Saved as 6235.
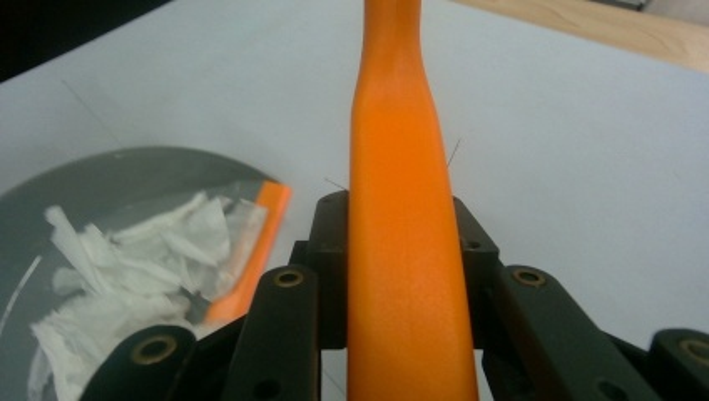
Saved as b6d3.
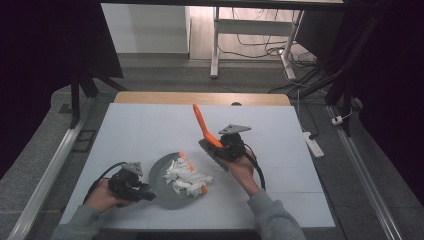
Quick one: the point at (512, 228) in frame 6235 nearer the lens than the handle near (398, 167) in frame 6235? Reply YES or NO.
NO.
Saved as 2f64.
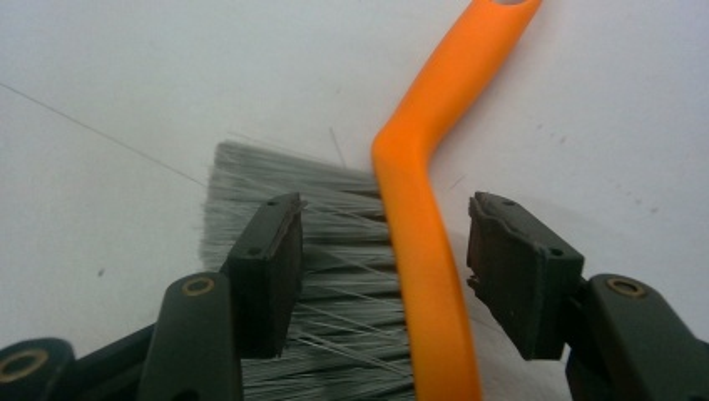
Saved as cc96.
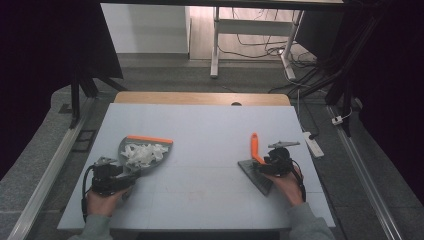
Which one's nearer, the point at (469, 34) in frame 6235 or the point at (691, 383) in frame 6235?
Closer: the point at (691, 383) in frame 6235
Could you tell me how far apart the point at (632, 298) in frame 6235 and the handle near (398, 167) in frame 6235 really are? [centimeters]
I get 14.9 cm.
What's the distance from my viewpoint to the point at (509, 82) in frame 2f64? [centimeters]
Maybe 14.5 cm.
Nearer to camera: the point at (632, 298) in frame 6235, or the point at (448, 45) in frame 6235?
That would be the point at (632, 298) in frame 6235.
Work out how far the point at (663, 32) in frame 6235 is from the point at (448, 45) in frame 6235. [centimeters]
18.1 cm or so.
